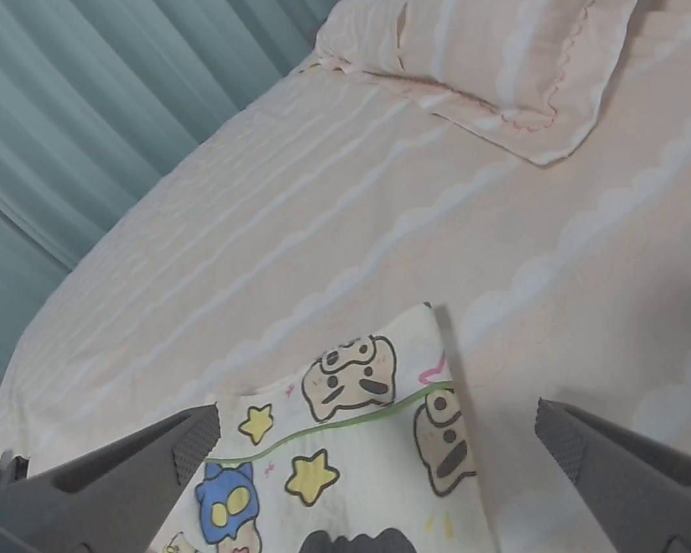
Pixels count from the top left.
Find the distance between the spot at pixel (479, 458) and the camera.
I'd say 11 cm.

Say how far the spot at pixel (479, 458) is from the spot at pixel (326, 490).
I'd say 6 cm.

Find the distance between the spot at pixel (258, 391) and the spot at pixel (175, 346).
Around 13 cm.

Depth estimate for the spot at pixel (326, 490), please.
Roughly 13 cm from the viewpoint.

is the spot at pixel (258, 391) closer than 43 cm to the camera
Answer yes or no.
Yes.

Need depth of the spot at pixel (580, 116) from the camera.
It's roughly 17 cm from the lens.

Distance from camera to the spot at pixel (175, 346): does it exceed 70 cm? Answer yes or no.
No.

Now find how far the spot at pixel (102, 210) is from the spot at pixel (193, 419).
My estimate is 149 cm.

